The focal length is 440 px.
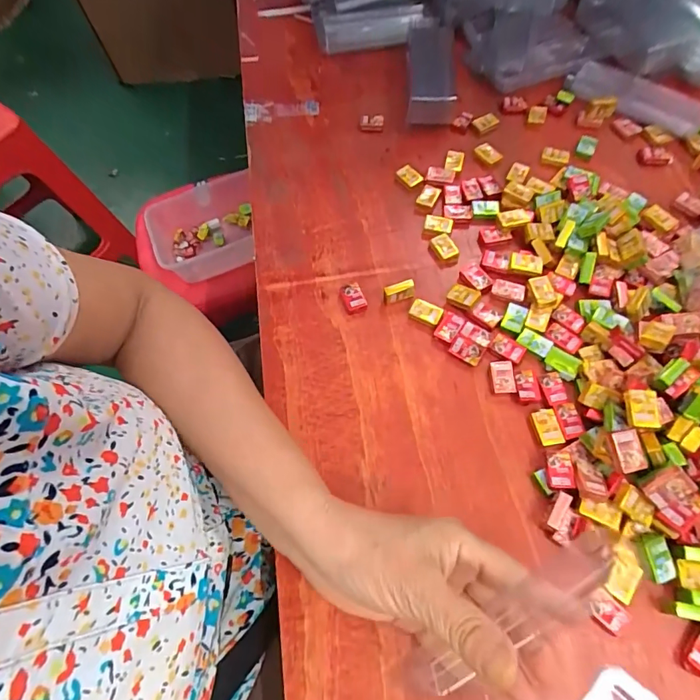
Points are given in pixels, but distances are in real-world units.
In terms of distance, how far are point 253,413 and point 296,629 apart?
14.0 centimetres

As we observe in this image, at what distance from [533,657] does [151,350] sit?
280 mm

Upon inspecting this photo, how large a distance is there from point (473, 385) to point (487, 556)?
0.14m

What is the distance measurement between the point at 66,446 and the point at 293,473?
112mm

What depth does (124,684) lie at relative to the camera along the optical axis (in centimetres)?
20.1

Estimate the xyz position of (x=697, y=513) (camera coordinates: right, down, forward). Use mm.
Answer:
(213, 100, 270)

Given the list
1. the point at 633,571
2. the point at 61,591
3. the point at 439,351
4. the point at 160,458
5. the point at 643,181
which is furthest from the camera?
the point at 643,181

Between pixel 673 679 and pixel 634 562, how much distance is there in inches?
2.55

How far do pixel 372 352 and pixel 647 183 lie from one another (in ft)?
1.08

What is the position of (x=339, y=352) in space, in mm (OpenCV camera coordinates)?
(-8, 2, 362)

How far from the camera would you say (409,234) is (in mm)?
410

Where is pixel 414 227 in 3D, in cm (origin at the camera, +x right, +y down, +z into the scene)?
(6.1, -11.4, 41.2)

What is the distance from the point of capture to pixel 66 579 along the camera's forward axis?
19.1 cm

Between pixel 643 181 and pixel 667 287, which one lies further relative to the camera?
pixel 643 181

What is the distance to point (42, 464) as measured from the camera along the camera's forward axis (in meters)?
0.19

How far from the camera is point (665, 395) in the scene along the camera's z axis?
295 mm

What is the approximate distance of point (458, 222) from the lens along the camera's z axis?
1.341ft

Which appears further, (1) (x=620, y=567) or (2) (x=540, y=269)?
(2) (x=540, y=269)

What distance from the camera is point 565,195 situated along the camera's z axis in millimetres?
401

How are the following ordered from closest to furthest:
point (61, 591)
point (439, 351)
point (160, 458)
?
point (61, 591) → point (160, 458) → point (439, 351)

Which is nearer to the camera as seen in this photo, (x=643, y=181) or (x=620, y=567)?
(x=620, y=567)

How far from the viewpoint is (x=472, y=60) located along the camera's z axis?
0.50 meters

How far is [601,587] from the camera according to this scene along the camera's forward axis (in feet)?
0.90
